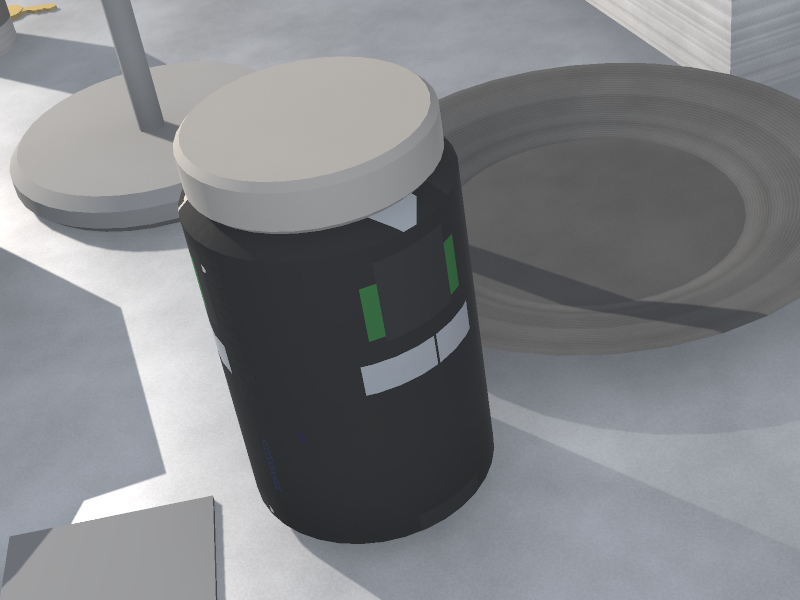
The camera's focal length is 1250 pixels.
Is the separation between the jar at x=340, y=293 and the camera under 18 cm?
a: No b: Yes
a
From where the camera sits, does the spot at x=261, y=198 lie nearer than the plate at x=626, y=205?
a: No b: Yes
b
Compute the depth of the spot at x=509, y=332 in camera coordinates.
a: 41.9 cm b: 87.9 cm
a
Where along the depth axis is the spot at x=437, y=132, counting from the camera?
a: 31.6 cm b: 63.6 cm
a
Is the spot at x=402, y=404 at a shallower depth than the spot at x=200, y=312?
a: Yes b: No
a
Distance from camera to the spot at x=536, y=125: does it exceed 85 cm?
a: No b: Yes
a
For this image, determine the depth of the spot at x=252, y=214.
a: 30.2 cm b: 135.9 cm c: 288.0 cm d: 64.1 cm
a
